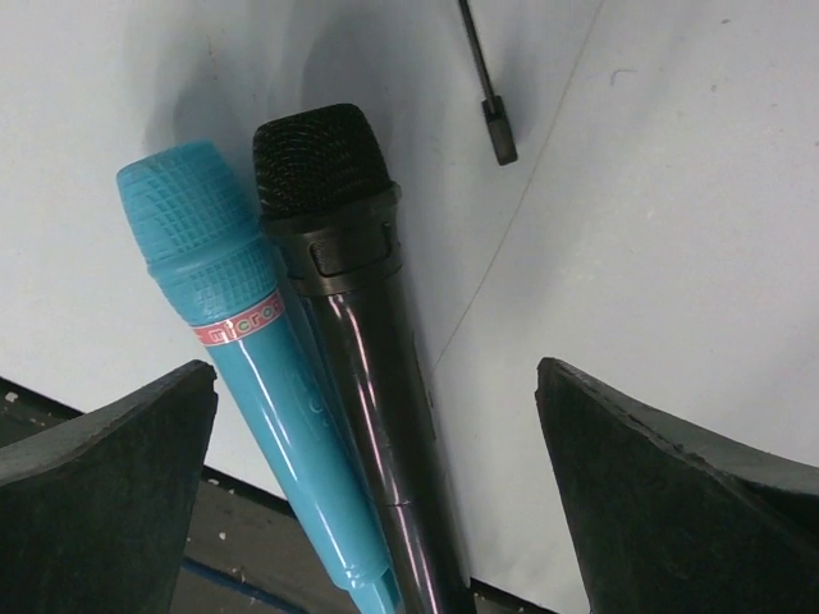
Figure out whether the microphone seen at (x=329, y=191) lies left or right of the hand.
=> Left.
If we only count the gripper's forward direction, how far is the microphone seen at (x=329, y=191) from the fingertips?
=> 56 millimetres.
